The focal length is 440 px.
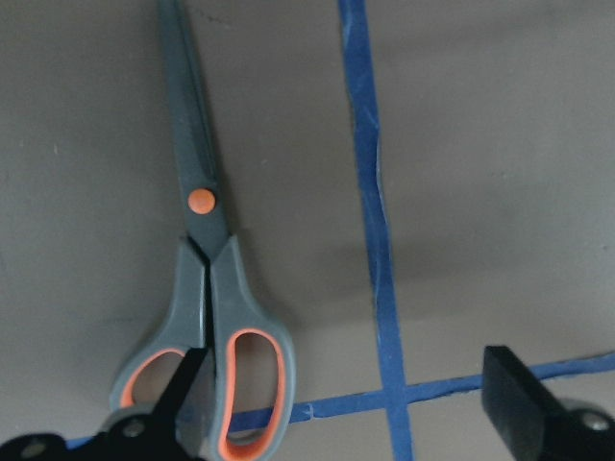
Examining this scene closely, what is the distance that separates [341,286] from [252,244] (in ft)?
0.142

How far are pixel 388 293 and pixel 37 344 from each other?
156 mm

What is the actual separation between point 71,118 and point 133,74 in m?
0.030

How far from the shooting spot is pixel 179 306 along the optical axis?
186 mm

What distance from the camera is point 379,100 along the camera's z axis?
0.584ft

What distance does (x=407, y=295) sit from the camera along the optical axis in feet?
0.647

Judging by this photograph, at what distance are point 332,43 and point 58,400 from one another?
0.196 meters

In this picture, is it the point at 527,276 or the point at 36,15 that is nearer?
the point at 36,15

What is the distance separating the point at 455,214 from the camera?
0.624ft

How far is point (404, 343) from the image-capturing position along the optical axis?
7.95 inches

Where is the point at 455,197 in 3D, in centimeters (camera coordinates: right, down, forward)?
(6.1, -1.4, 18.8)

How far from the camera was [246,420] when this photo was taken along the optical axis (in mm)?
205

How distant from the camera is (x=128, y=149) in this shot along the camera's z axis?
0.585 feet

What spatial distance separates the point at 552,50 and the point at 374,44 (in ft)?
0.233

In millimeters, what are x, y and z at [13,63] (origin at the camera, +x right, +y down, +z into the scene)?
(-114, -63, 169)

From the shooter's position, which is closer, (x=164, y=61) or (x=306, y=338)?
(x=164, y=61)

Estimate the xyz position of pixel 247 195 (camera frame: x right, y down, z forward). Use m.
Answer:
(-0.027, -0.014, 0.185)

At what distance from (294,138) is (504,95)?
0.284 feet

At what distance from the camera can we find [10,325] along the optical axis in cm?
19.2

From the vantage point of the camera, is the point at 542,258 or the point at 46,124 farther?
the point at 542,258

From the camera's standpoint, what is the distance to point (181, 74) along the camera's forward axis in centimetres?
17.1
